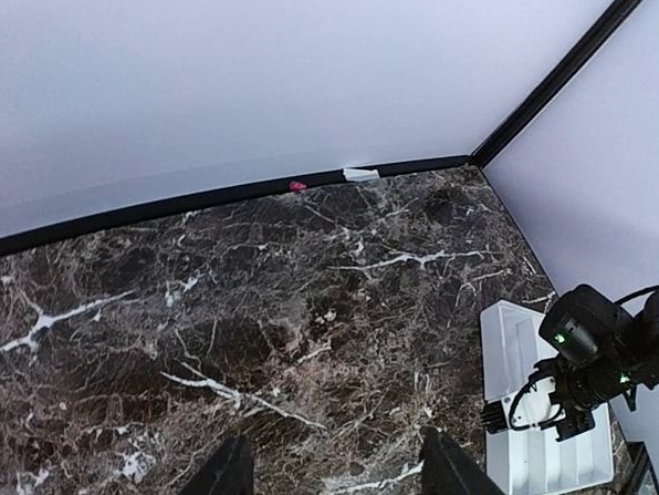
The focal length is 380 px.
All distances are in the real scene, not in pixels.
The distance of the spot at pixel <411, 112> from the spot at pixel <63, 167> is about 45.4 centimeters.
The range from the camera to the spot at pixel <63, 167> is 30.5 centimeters.
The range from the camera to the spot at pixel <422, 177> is 62.0 centimeters.
